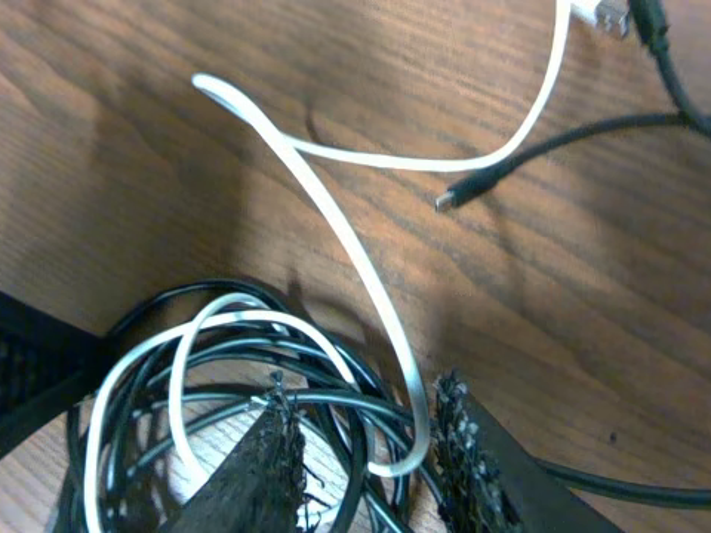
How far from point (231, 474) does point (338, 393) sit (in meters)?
0.078

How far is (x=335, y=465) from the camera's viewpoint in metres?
0.163

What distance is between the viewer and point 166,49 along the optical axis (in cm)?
22.1

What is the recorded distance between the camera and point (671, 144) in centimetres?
18.0

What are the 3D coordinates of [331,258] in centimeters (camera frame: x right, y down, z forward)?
(-0.9, -0.3, 18.4)

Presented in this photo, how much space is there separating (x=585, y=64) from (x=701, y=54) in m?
0.044

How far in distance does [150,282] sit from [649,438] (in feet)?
0.614

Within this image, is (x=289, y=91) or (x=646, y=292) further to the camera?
(x=289, y=91)

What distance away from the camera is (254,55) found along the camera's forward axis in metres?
0.215

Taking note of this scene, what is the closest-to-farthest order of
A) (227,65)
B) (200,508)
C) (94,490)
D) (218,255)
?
(200,508), (94,490), (218,255), (227,65)

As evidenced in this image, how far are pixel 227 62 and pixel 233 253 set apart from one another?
0.298 ft

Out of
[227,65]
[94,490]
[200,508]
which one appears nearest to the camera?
[200,508]

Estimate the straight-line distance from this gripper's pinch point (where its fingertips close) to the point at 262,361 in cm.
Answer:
8.3

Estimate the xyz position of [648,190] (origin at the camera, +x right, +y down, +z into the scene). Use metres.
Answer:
(0.108, -0.028, 0.177)

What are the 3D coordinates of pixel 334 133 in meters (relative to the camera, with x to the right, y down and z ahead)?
(-0.009, -0.055, 0.199)

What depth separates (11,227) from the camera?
0.206m

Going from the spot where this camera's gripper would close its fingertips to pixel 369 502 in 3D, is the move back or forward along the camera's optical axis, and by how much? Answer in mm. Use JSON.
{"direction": "forward", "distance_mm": 55}

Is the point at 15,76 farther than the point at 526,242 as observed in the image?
Yes

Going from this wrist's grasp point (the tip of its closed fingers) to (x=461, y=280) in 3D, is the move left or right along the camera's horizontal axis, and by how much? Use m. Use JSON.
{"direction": "right", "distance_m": 0.039}

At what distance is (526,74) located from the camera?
195 millimetres

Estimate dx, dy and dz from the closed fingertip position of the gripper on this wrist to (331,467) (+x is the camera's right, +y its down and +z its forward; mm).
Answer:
(-8, 34, 68)

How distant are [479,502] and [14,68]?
278 millimetres

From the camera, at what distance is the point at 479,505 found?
6.0 centimetres

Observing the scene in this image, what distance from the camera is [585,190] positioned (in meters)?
0.179

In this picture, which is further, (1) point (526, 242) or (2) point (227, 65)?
(2) point (227, 65)

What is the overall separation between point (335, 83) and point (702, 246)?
15.4 cm

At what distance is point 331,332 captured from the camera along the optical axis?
0.177 m
